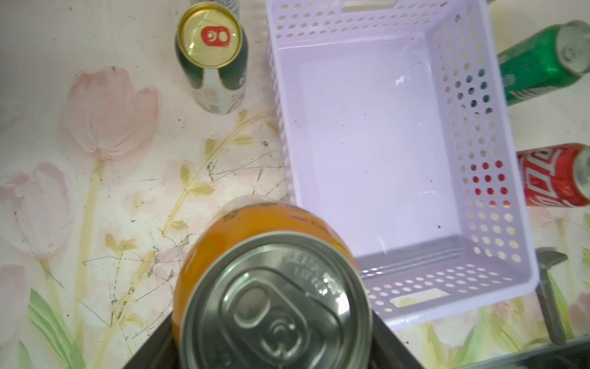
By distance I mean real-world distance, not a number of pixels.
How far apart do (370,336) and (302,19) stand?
1.018ft

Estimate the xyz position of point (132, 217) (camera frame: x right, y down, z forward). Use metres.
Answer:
(-0.199, 0.038, 0.284)

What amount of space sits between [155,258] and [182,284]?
25.5cm

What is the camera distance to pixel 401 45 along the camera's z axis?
374 mm

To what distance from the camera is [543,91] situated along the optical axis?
0.313 m

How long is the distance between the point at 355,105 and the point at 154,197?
288mm

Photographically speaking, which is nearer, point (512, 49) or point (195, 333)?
point (195, 333)

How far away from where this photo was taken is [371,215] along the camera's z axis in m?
0.350

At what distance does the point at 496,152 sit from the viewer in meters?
0.317

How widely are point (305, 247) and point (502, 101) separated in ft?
1.116

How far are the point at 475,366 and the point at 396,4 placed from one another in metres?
0.461

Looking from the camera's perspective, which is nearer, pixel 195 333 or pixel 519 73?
pixel 195 333

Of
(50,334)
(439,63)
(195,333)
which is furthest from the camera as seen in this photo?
(439,63)

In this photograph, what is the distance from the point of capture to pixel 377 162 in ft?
1.168

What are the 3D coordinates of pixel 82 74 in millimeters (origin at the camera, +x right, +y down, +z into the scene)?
(-262, -127, 278)

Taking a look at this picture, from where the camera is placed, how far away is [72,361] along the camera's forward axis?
0.262m

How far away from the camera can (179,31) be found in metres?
0.198

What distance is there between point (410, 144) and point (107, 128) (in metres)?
0.401

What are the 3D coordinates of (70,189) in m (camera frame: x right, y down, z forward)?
(-0.268, 0.006, 0.270)

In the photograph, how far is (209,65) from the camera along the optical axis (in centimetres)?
20.4

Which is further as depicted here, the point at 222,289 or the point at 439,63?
the point at 439,63

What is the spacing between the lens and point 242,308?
2.86 inches

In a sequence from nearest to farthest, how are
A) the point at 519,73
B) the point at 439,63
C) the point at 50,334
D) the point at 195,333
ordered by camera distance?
the point at 195,333 → the point at 50,334 → the point at 519,73 → the point at 439,63
